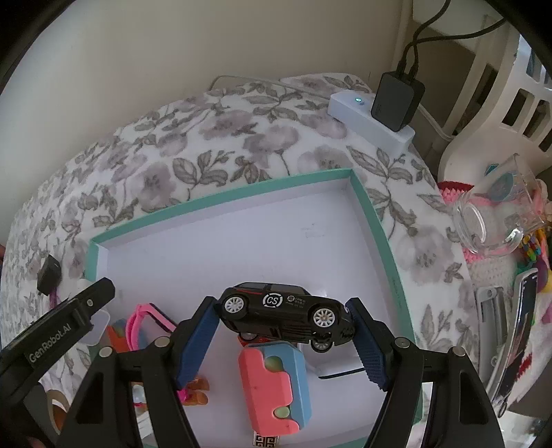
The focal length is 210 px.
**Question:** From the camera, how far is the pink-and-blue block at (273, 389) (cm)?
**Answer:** 10.7 centimeters

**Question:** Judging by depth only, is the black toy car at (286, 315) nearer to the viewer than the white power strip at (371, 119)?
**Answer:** yes

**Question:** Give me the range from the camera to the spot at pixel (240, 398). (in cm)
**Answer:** 13.6 centimeters

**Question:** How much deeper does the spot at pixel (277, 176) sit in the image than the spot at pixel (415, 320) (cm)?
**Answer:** 5.9 centimeters

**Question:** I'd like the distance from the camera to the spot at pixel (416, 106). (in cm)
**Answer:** 15.8 centimeters

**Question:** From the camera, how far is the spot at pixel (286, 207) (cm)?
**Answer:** 19.2 centimeters

